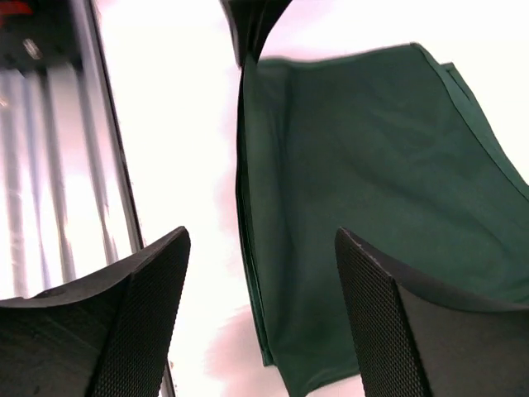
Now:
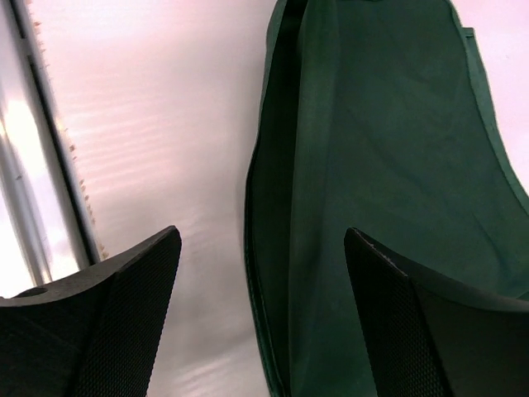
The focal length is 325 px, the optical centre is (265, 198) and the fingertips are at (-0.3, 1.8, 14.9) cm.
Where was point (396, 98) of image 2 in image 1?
[372, 127]
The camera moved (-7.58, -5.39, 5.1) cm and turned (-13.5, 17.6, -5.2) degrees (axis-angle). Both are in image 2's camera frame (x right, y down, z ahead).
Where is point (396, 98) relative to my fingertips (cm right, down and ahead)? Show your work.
Match in image 1: (372, 127)
Lens distortion: small
With the camera's turn undone = (372, 127) rotated by (13.5, -17.6, 5.2) degrees = (282, 53)
Disparity in x = 282 - 396 = -114 px
Pixels from centre = 282 - 265 = 17 px
Depth = (focal length · move right - pixels from centre · move ahead) / disparity = (325 · (-7.58) - 17 · 5.1) / (-114) = (-2463.5 - 86.7) / (-114) = -2550.2 / (-114) = 22.4 cm
Right of the camera = (x - centre x) · depth / focal length = (396 - 265) · 22.4 / 325 = 9.0 cm
Down from the camera = (y - centre y) · depth / focal length = (98 - 198) · 22.4 / 325 = -6.9 cm
From the fingertips = (right, down, depth) - fingertips = (9.0, -6.9, 22.4) - (-0.3, 1.8, 14.9) = (9.3, -8.7, 7.5) cm
Between the fingers? no
